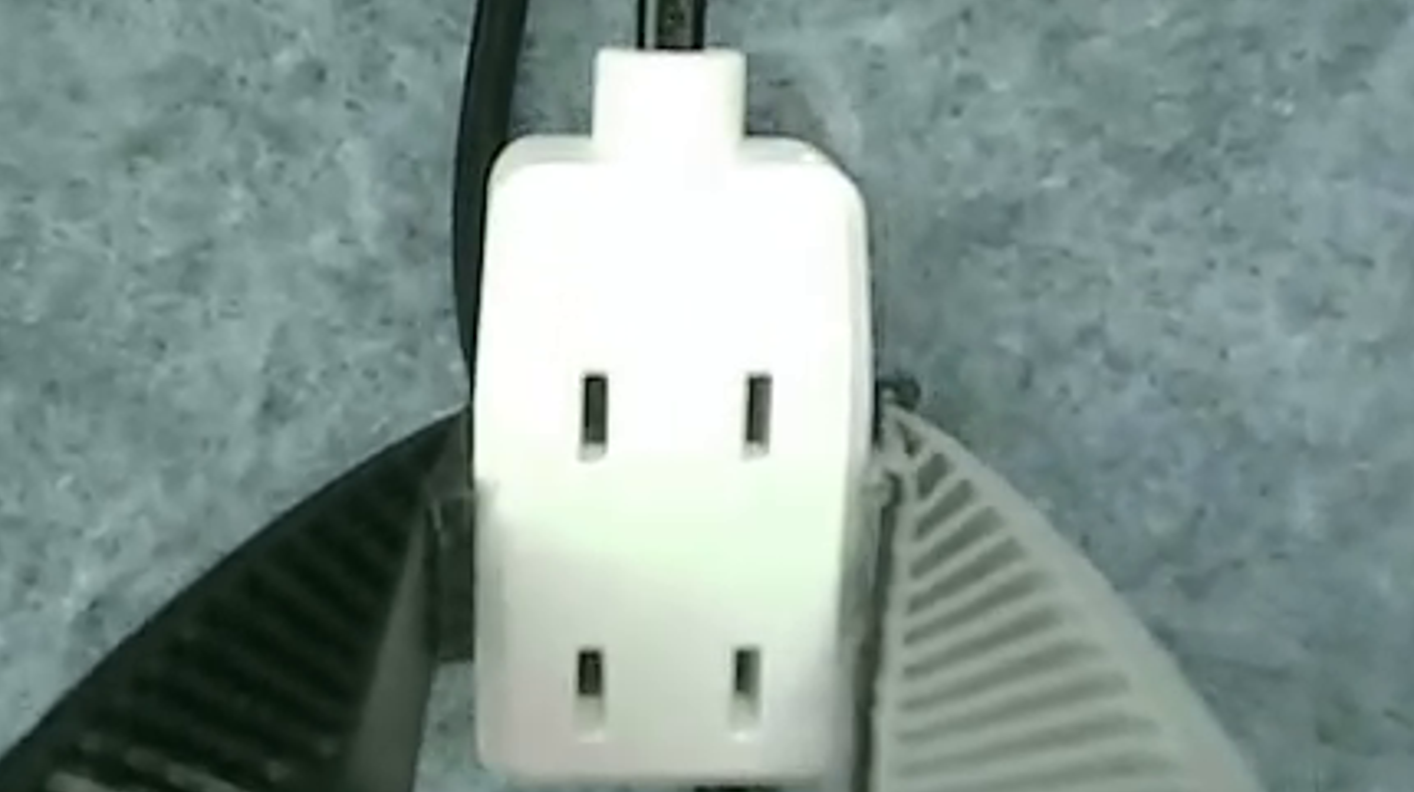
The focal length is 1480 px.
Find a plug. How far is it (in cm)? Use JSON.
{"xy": [672, 405], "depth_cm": 11.3}
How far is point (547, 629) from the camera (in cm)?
11.7
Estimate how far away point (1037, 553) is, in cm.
10.4
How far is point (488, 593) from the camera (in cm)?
11.6
